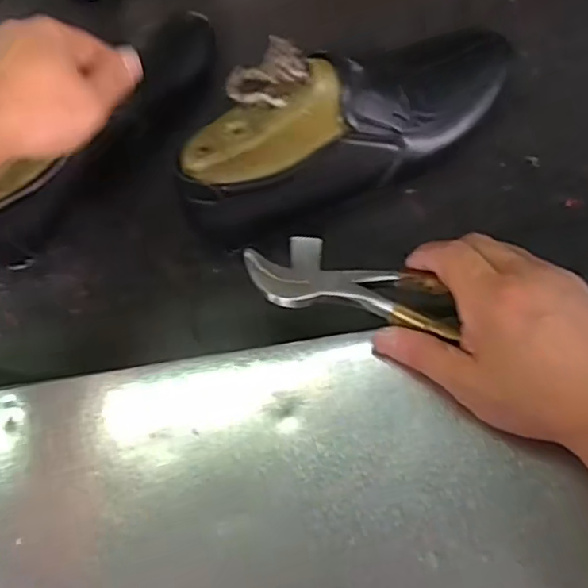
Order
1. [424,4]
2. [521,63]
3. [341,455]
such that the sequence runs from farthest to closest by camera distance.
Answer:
[424,4] > [521,63] > [341,455]

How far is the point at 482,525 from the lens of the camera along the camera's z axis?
332mm

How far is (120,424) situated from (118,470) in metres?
0.026

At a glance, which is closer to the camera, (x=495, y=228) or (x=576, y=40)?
(x=495, y=228)

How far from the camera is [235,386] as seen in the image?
0.363 metres

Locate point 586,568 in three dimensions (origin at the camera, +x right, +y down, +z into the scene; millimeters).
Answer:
(148, 140, 322)

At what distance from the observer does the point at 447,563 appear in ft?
1.074

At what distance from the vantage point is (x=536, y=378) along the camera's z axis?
0.310m

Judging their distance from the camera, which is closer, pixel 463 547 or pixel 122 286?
pixel 463 547

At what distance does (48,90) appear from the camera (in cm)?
31.6

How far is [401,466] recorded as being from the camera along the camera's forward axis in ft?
1.129

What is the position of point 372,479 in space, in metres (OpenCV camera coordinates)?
(0.043, 0.104, 0.343)

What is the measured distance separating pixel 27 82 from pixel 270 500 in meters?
0.262

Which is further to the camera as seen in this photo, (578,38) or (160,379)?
(578,38)

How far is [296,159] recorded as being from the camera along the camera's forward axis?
1.365ft

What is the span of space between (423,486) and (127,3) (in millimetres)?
515

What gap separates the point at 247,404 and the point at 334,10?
0.405 meters

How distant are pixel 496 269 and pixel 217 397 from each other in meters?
0.173

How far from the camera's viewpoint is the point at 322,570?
32.8cm

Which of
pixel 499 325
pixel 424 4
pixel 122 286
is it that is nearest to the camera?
pixel 499 325

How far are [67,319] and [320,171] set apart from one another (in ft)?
0.701

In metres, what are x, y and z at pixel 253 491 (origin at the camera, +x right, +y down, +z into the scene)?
(-0.024, 0.111, 0.340)

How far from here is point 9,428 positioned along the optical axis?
1.188ft
